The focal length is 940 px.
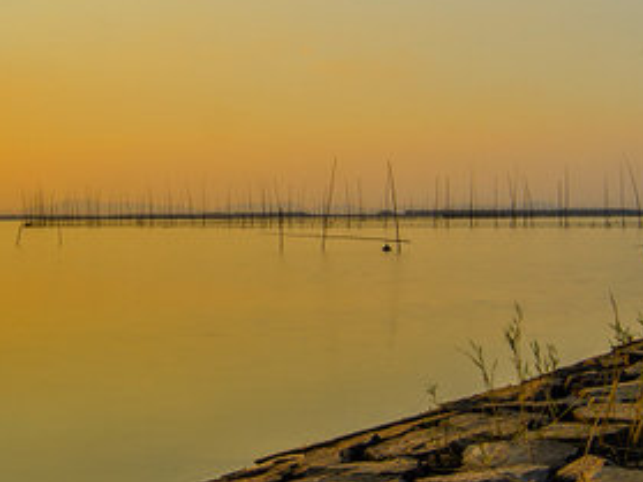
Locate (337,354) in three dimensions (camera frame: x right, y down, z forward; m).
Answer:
(0.16, 1.63, 13.88)

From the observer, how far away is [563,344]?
14452 millimetres

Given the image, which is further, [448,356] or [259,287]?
[259,287]

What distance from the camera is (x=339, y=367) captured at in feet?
41.7

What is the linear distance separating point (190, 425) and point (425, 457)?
462cm

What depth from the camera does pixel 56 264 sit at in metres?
37.1

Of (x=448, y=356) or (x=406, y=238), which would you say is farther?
(x=406, y=238)

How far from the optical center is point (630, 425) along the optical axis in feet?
17.3

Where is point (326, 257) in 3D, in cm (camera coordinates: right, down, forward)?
(0, 69, 4095)

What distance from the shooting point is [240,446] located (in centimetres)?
861

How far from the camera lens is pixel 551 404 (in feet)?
20.6

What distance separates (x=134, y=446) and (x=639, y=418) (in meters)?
4.90

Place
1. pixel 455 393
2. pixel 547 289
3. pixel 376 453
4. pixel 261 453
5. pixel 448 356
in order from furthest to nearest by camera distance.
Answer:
pixel 547 289 > pixel 448 356 > pixel 455 393 > pixel 261 453 > pixel 376 453

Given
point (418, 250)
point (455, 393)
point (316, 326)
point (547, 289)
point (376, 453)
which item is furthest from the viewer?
point (418, 250)

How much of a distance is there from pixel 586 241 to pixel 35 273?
33501 mm

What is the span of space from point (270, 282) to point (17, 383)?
1618 centimetres

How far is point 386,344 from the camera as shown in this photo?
48.4 ft

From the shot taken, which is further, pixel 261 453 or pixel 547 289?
pixel 547 289

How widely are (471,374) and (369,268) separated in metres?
20.8

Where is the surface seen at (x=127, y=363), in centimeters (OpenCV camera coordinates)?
(-276, 173, 1305)

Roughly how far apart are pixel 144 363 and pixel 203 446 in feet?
15.4

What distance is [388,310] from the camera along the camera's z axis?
19.6 metres

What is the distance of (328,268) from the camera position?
109ft
